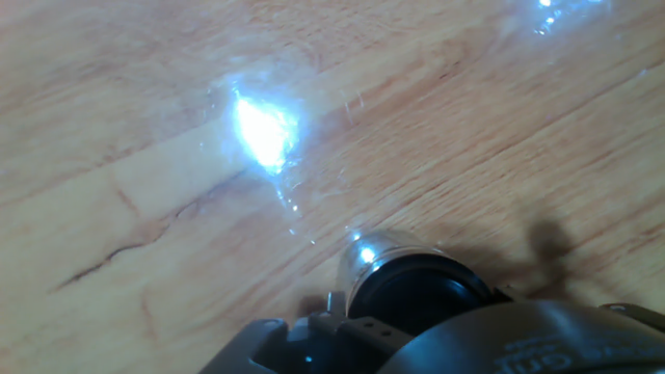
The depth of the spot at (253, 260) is 30 cm.
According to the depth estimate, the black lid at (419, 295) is 19 cm from the camera.
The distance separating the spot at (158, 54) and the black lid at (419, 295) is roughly 22 cm.
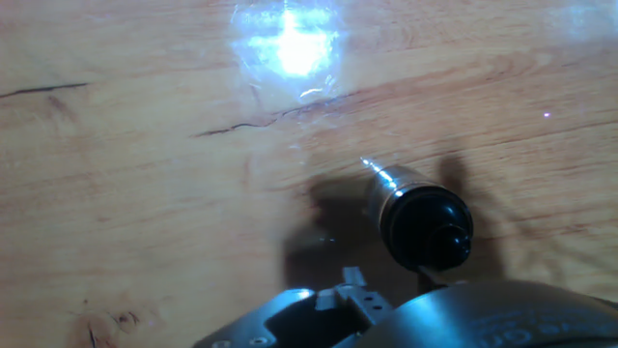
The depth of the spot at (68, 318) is 44 cm.
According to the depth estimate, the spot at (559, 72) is 41 cm from the camera.
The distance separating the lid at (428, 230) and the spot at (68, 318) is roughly 37 cm.
